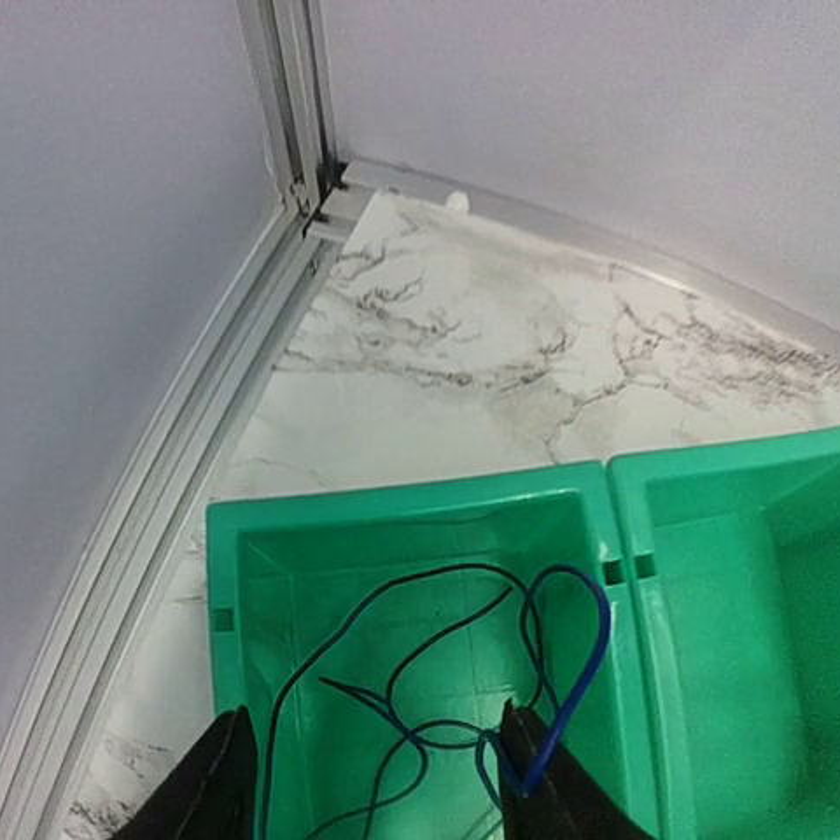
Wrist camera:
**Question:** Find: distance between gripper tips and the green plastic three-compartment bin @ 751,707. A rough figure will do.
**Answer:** The green plastic three-compartment bin @ 751,707 is 21 cm away.

